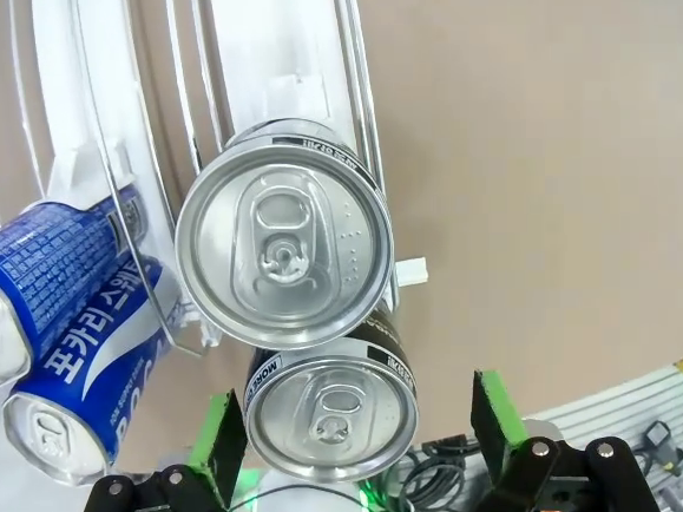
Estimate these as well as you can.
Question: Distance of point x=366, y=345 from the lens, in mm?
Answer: About 124 mm.

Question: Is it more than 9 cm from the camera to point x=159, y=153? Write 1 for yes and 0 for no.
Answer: 1

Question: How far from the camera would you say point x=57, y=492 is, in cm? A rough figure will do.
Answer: About 115 cm.

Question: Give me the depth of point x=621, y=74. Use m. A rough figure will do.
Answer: About 0.23 m.

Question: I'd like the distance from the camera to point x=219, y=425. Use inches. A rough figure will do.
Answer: About 5 in.

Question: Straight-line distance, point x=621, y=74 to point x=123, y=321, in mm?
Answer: About 334 mm.

